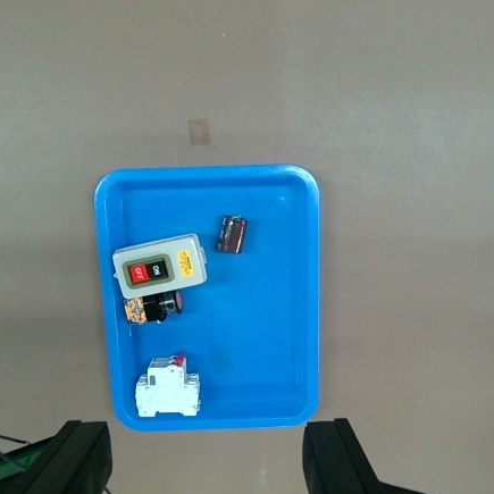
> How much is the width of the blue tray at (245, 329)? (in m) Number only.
0.261
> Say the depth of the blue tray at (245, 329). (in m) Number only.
0.578
